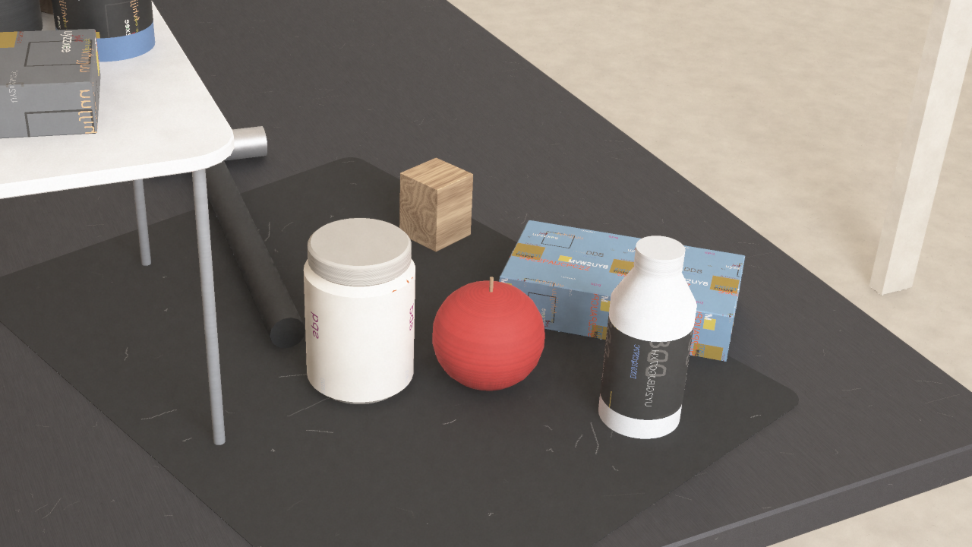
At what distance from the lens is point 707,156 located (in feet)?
9.036

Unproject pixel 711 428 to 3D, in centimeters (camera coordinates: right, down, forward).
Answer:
(14.7, 10.1, 84.3)

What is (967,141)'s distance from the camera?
9.458 feet

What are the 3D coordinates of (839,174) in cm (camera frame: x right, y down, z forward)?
(74.0, -20.7, 270.9)

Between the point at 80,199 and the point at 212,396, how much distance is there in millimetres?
361

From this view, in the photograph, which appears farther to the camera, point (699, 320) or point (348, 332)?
point (699, 320)

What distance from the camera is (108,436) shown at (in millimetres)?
809

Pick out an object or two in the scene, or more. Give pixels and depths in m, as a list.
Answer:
- bottle [648, 343]: 0.793 m

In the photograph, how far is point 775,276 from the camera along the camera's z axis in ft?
3.336

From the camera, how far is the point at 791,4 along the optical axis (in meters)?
3.640

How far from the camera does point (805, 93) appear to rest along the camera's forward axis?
3081 millimetres

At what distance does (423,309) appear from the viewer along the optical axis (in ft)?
3.119

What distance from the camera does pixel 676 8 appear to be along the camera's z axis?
3568mm

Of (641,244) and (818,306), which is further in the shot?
(818,306)

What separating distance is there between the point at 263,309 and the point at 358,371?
0.372ft

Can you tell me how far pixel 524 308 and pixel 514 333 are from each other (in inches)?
0.80

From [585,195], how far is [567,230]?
0.143 meters
